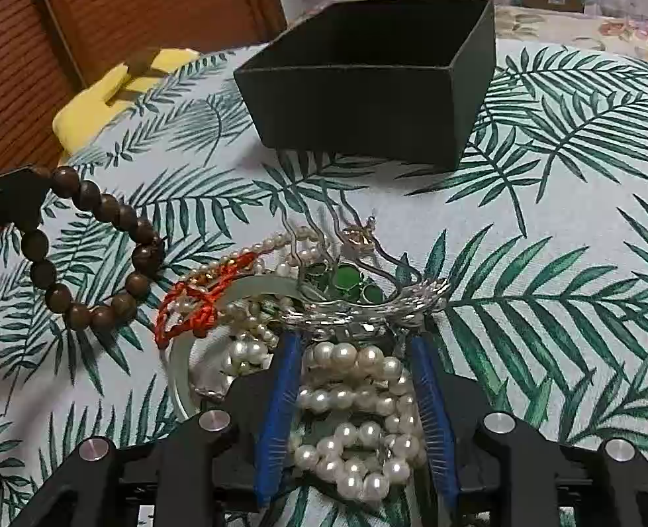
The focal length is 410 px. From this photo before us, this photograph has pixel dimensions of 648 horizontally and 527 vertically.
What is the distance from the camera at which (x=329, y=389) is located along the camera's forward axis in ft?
0.420

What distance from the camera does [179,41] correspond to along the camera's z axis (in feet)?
3.217

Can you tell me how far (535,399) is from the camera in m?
0.116

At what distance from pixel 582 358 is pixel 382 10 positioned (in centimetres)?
26.3

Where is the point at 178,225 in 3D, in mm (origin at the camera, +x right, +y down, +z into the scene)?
(-86, -22, 228)

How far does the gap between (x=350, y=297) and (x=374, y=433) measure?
58 millimetres

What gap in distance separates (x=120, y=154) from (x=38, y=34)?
2.291 ft

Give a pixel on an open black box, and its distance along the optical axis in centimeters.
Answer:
(379, 82), 17.5 centimeters

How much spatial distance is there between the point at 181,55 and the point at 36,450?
0.754m

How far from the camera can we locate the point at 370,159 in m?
0.219

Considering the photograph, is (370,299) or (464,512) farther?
(370,299)

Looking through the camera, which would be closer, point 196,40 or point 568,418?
point 568,418

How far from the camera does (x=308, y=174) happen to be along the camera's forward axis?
0.737 feet

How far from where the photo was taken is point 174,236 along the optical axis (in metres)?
0.222

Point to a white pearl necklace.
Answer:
(356, 413)

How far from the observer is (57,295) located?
14.8 cm

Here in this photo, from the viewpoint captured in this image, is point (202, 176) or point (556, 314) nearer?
point (556, 314)

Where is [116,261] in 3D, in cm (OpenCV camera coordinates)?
(-12.6, 0.0, 22.4)

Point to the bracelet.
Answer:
(104, 254)

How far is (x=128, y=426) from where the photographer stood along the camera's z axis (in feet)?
0.492
